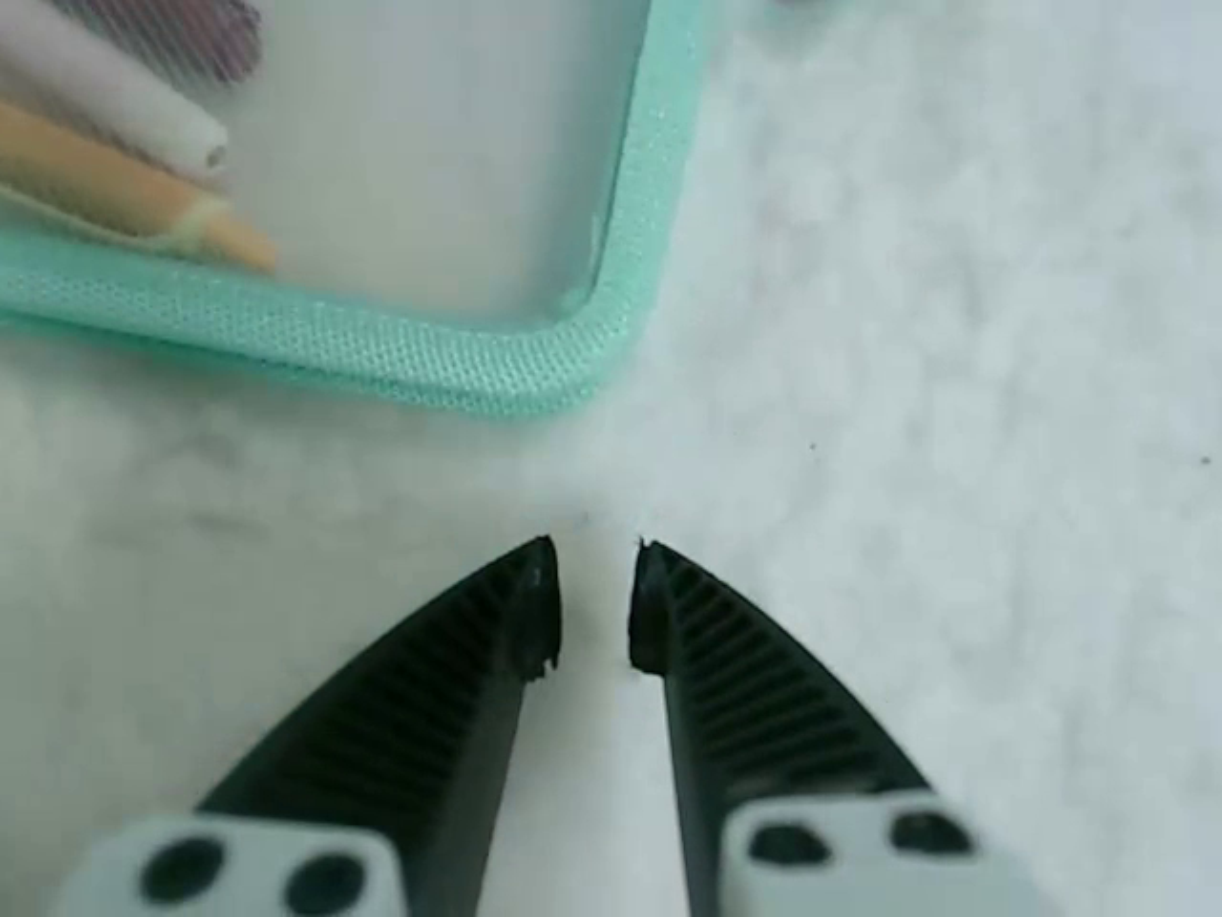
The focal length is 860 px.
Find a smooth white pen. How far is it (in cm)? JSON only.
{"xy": [48, 48], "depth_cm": 14.5}
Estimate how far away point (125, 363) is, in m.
0.160
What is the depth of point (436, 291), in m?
0.162
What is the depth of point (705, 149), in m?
0.176
